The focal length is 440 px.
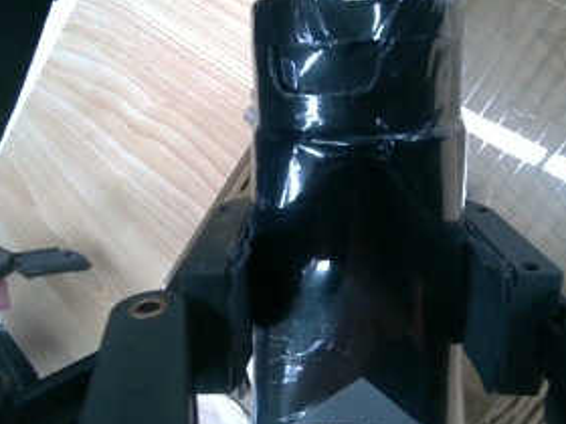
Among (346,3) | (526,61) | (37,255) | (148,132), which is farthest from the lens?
(148,132)

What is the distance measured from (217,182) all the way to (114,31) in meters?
0.155

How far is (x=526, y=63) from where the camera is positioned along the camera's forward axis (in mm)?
211

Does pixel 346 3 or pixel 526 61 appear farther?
pixel 526 61

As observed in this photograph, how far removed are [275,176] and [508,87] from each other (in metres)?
0.187

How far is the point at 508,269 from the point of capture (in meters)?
0.071

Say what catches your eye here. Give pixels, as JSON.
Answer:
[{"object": "black film-wrapped bottle", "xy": [360, 188]}]

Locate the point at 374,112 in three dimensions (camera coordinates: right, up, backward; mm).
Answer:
(15, 17, -72)

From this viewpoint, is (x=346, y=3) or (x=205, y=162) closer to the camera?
(x=346, y=3)

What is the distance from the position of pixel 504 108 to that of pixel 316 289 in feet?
0.609

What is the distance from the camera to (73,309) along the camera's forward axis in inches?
13.71

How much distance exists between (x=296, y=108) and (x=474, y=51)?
0.189 metres

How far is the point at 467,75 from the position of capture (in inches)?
8.79

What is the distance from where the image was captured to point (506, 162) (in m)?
0.214

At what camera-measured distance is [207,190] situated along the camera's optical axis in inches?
11.62

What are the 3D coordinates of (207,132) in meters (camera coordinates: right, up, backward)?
(-0.050, 0.054, -0.297)

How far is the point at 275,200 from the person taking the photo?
81 mm

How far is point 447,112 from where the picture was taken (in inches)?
3.00
